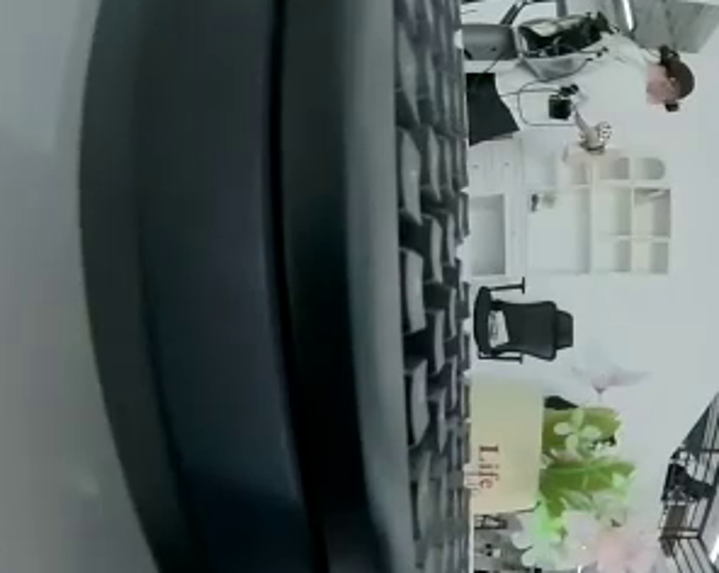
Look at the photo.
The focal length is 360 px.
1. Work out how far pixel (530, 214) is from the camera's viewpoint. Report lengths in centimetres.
Estimated at 271.4 cm.
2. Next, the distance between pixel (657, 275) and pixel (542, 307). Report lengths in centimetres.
Estimated: 94.4 cm.
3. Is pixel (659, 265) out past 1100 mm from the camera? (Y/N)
Y
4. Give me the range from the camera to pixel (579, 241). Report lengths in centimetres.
Estimated at 256.6 cm.
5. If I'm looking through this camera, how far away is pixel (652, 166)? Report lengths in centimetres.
I'd estimate 228.1 cm.
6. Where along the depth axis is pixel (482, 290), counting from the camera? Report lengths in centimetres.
Estimated at 256.0 cm.
